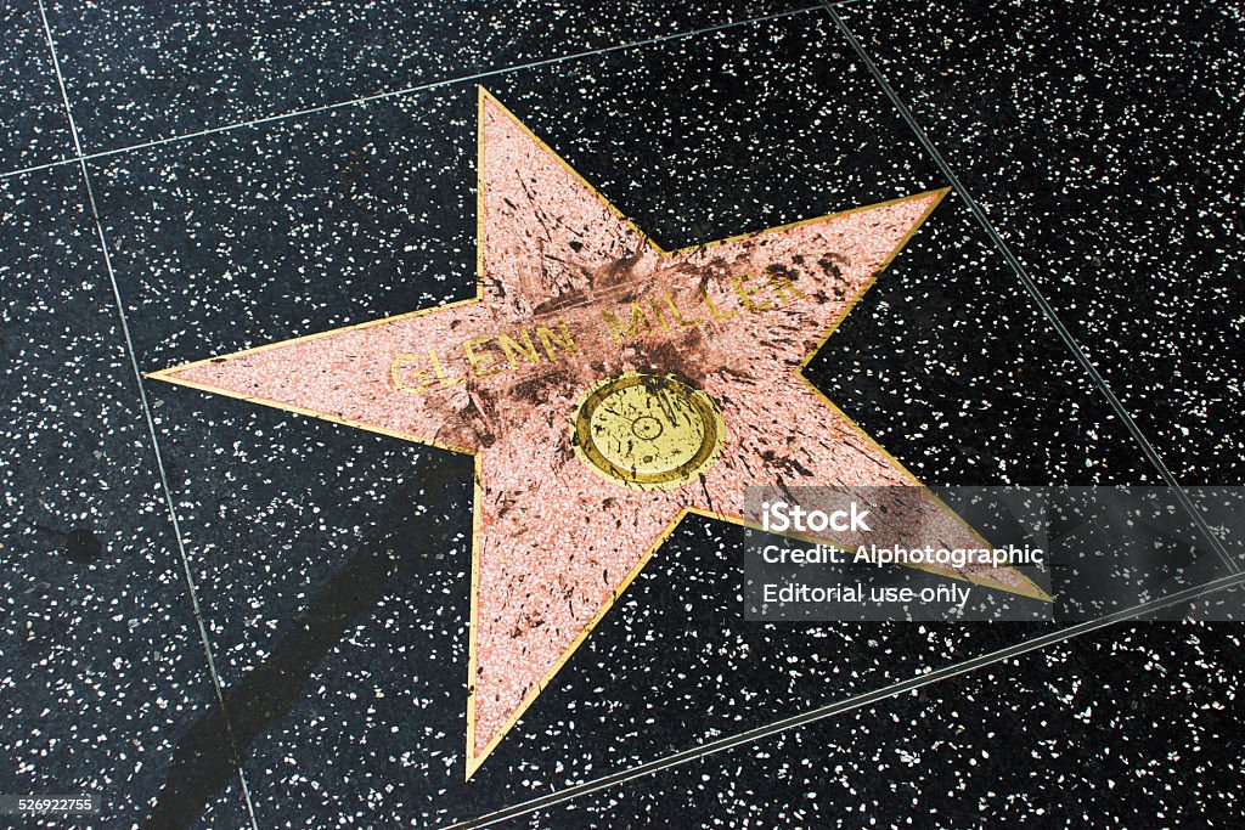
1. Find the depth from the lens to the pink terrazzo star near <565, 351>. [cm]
118.8 centimeters
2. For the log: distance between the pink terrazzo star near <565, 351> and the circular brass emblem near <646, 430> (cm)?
12.2 centimeters
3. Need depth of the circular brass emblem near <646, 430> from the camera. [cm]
115.4 centimeters
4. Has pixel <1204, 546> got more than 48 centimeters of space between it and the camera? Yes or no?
Yes
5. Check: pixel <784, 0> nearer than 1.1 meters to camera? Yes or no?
No
